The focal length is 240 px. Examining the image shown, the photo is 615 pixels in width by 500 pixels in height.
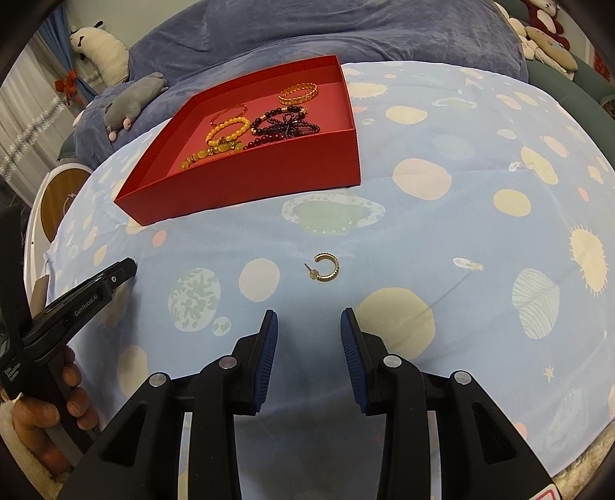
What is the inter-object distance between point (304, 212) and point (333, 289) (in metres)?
0.064

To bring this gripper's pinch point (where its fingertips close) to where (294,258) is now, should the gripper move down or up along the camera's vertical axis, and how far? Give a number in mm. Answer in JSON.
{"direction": "up", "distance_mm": 37}

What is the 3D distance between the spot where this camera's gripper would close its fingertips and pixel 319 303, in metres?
0.014

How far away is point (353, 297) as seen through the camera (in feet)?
0.437

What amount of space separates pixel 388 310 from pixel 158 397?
0.115m

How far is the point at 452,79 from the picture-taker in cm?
24.7

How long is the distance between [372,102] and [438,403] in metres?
0.294

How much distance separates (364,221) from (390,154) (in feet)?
0.253

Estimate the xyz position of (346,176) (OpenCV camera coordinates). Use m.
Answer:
(0.028, -0.060, 0.164)

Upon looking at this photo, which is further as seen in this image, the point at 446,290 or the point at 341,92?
the point at 341,92

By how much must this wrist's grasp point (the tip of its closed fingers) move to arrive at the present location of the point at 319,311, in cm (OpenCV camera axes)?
(0.5, -0.7, 0.5)

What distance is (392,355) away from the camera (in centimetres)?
8.1

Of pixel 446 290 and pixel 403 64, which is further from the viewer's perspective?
pixel 403 64

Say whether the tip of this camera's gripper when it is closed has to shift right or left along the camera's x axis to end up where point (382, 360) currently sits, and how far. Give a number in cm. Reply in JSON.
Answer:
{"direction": "right", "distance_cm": 2.5}

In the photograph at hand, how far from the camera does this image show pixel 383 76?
27.6 centimetres

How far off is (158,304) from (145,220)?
107 millimetres

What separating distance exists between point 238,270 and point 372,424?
129mm

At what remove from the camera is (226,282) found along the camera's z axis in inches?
6.28

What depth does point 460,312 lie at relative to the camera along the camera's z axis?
4.39 inches

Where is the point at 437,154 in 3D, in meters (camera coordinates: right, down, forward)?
(0.113, -0.091, 0.172)

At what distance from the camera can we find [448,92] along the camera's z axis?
225mm

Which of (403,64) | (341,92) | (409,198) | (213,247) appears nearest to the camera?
(409,198)

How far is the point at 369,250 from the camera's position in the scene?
0.145m

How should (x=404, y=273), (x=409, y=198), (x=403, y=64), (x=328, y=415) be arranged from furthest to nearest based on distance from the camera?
(x=403, y=64), (x=409, y=198), (x=404, y=273), (x=328, y=415)

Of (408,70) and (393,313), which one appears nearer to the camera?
(393,313)

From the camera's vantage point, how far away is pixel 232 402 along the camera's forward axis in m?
0.064

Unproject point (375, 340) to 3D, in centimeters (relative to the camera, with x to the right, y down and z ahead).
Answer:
(2.8, 3.4, 9.2)
